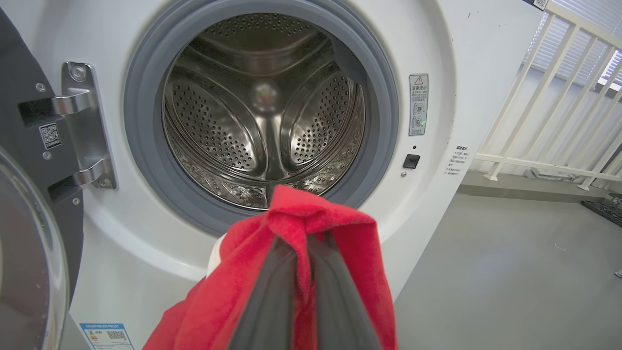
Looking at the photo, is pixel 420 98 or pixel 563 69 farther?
pixel 563 69

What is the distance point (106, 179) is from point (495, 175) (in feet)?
6.031

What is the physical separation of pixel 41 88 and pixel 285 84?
44.2cm

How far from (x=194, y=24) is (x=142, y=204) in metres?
0.222

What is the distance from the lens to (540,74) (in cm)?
123.7

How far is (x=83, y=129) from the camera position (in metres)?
0.234

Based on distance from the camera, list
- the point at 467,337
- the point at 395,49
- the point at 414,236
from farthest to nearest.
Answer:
the point at 467,337 > the point at 414,236 > the point at 395,49

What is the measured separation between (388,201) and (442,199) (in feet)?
0.283

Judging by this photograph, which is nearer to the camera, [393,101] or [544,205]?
[393,101]

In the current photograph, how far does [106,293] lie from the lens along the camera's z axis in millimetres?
338

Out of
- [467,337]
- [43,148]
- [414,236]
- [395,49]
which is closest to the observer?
[43,148]

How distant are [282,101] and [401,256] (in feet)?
1.407

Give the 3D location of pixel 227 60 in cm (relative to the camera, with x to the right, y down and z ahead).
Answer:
(-17.5, -23.6, 51.8)

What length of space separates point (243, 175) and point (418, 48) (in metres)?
0.523

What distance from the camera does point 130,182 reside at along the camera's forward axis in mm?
282

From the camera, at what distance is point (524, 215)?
1.255m

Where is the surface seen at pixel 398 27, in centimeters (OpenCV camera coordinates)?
(9.7, -15.3, 25.5)

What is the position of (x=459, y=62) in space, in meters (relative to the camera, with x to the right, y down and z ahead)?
(0.174, -0.122, 0.271)

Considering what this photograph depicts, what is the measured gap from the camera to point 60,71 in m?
0.212

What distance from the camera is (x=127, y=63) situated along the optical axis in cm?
22.5

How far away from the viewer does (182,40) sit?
22.3 cm

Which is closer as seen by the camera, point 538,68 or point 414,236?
point 414,236

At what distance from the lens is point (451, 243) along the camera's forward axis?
928 mm
